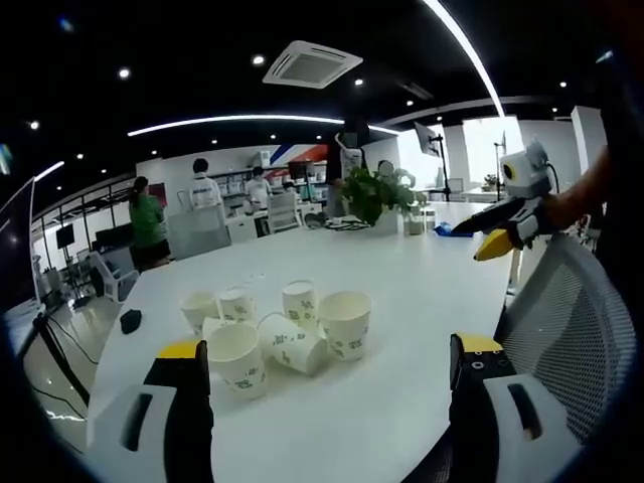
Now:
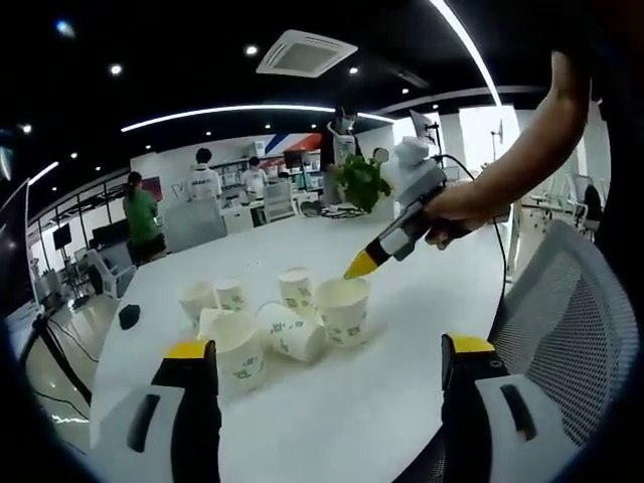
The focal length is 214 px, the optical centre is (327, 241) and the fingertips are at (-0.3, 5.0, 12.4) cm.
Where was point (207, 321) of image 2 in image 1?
[210, 331]
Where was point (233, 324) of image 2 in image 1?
[236, 334]
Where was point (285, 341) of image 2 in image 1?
[287, 353]
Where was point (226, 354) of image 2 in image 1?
[228, 364]
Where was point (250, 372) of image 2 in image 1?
[251, 382]
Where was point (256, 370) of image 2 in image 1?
[257, 381]
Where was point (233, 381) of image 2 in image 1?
[235, 391]
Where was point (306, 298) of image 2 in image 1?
[309, 311]
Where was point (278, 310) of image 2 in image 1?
[280, 322]
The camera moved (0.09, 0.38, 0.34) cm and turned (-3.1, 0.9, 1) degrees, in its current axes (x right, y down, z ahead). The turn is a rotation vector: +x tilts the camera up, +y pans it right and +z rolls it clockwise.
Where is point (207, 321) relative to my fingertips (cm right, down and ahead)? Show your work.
In image 1: (210, 331)
Lens distortion: too large to triangulate
Depth ≈ 25.2 cm
Right of the camera ≈ -16.9 cm
Down from the camera ≈ 11.4 cm
From the fingertips = (right, down, depth) − fingertips = (-16.9, 11.4, 25.2) − (-0.3, 5.0, 12.4) = (-16.6, 6.4, 12.8) cm
Between the fingers? no
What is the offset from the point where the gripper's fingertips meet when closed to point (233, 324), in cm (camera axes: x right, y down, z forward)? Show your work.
In image 1: (236, 334)
Lens distortion: too large to triangulate
Depth ≈ 22.8 cm
Right of the camera ≈ -11.4 cm
Down from the camera ≈ 10.2 cm
From the fingertips = (right, down, depth) − fingertips = (-11.4, 10.2, 22.8) − (-0.3, 5.0, 12.4) = (-11.1, 5.2, 10.4) cm
Between the fingers? no
